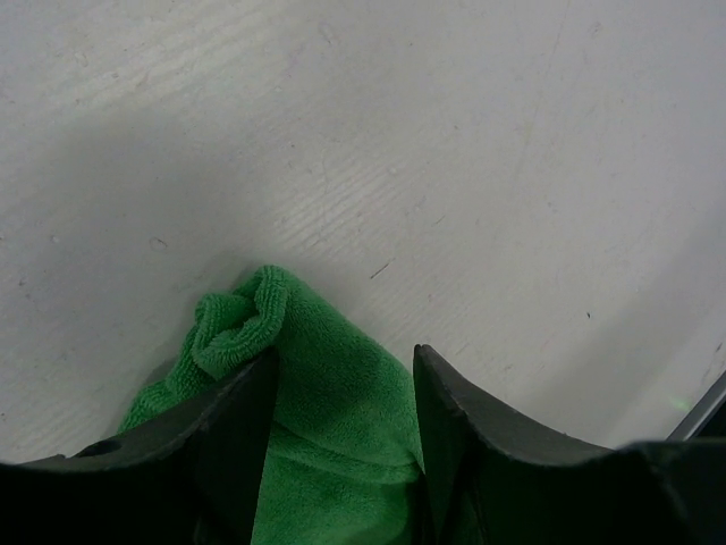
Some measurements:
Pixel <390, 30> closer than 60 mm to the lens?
no
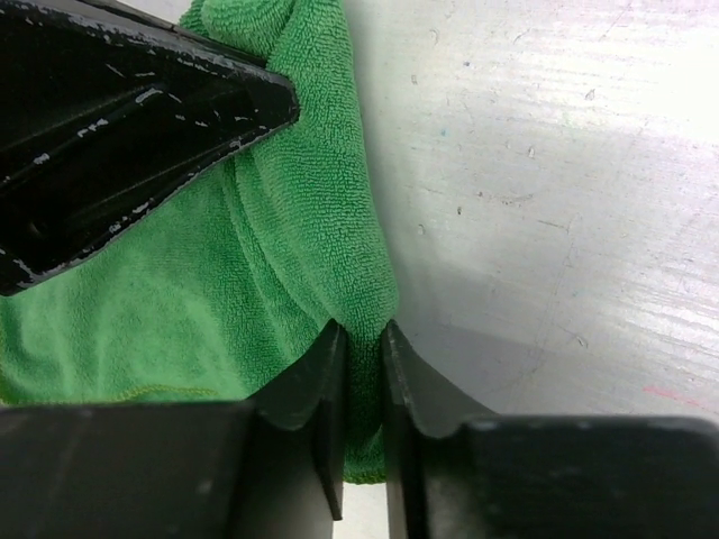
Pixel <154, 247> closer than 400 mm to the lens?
yes
